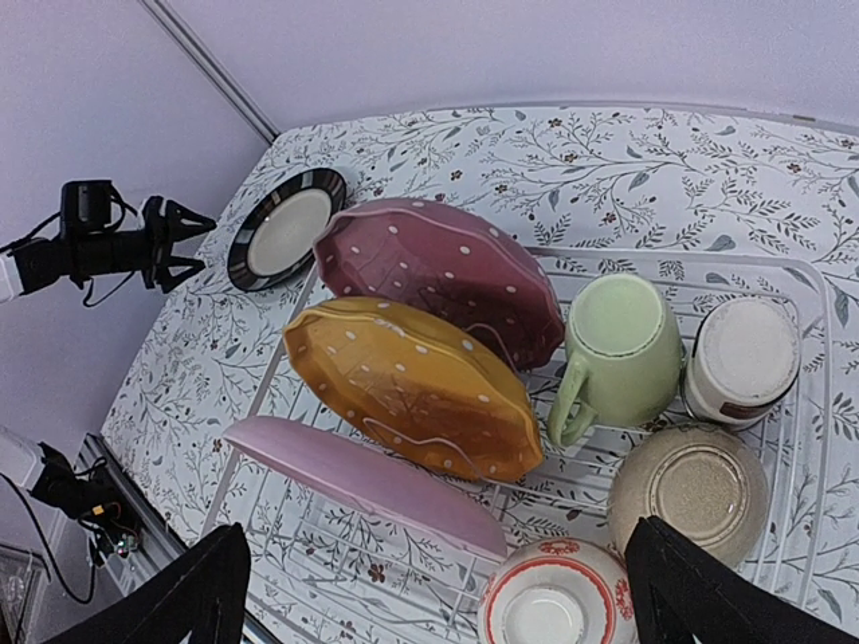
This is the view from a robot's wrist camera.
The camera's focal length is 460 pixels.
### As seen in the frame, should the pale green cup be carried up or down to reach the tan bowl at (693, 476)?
Down

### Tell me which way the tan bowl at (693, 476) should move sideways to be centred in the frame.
Left

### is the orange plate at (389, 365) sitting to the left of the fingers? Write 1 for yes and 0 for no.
1

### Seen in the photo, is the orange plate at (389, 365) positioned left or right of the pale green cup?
Left

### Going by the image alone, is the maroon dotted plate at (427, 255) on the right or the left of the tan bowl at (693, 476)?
Left

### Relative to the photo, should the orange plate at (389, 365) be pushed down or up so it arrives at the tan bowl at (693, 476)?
Down

